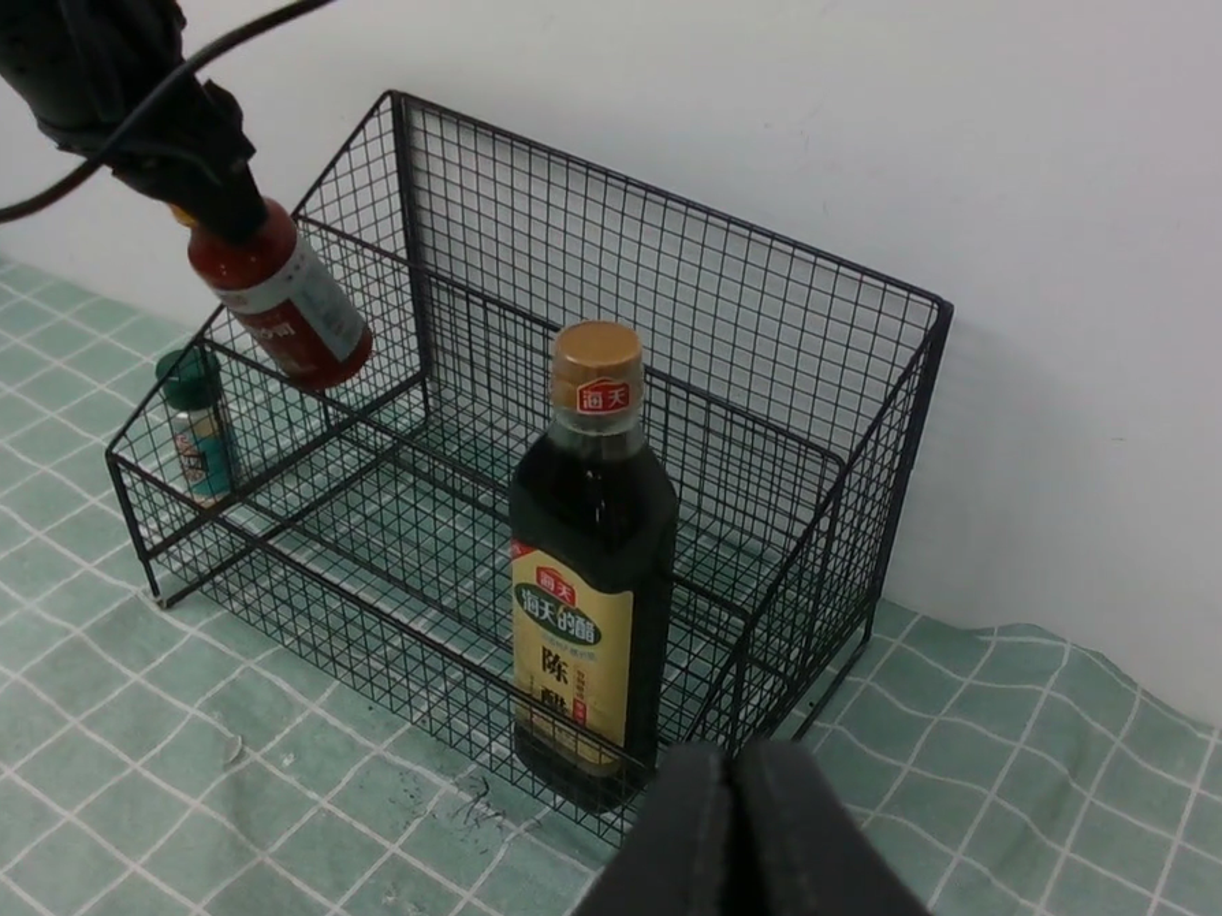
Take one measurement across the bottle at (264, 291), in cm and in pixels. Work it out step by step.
True size ≈ 5.0 cm
Opposite edges: (234, 317), (313, 251)
Size in pixels = √((313 − 234)² + (317 − 251)²) = 103 px
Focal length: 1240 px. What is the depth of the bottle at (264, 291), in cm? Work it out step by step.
Distance from the camera = focal length × true size / size in pixels = 1240 × 5.0 / 103 = 60.2 cm
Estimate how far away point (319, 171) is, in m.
0.802
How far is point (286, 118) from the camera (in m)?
0.787
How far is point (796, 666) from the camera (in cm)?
67.9
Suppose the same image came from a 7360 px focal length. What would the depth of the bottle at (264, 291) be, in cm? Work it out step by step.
Distance from the camera = focal length × true size / size in pixels = 7360 × 5.0 / 103 = 357.3 cm
